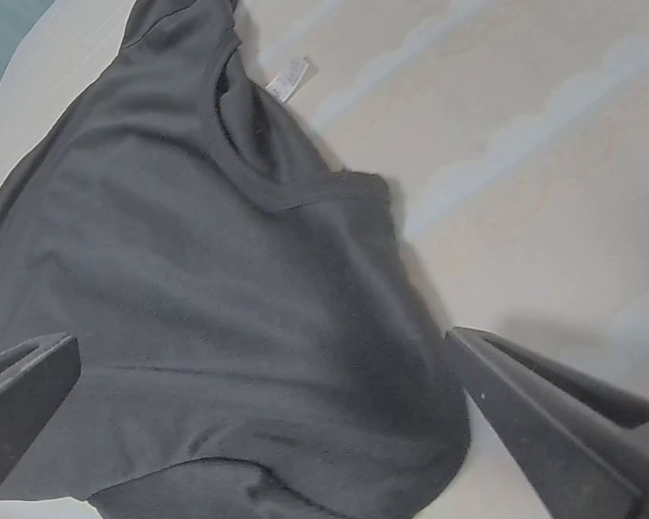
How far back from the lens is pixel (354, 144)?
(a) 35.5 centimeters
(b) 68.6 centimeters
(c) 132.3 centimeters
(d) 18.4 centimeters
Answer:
d
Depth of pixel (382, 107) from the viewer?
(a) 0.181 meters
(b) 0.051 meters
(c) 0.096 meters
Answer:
a
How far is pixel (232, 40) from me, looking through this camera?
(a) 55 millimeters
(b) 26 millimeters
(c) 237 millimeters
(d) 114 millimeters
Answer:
c
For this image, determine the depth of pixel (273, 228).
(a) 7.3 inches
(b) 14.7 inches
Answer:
a
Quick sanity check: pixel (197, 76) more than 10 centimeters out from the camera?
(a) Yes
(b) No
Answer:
a
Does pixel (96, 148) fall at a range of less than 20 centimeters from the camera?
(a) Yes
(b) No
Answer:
b
